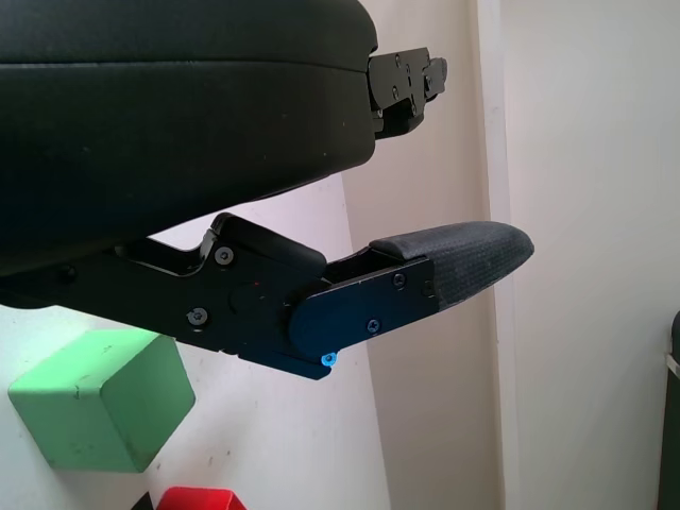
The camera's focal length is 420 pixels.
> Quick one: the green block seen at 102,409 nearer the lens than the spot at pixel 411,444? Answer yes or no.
Yes.
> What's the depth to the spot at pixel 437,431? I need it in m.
Approx. 0.744 meters.
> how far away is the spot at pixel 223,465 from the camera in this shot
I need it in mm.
Approx. 309 millimeters.
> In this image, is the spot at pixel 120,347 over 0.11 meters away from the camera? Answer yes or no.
Yes.
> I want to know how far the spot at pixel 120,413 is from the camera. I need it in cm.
Approx. 16.4 centimeters.
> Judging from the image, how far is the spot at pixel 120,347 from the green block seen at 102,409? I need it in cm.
Approx. 3.1 centimeters.
